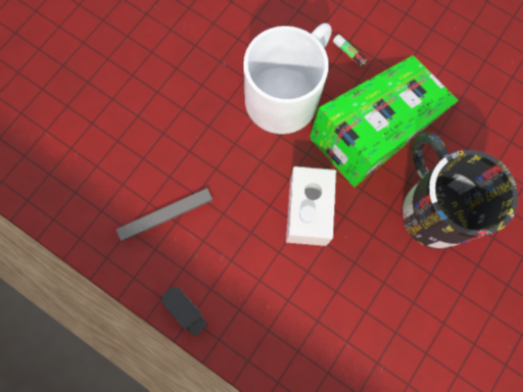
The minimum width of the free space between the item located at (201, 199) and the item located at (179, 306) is 65 mm.
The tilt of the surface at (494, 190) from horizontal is 89°.
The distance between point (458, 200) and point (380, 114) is 126 mm.
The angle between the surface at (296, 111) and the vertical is 0°.
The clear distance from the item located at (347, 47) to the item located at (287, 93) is 29 mm.
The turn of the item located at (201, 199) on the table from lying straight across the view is 26°.
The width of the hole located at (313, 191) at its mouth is 18 mm.
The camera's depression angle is 76°.
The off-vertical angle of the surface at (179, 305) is 90°.
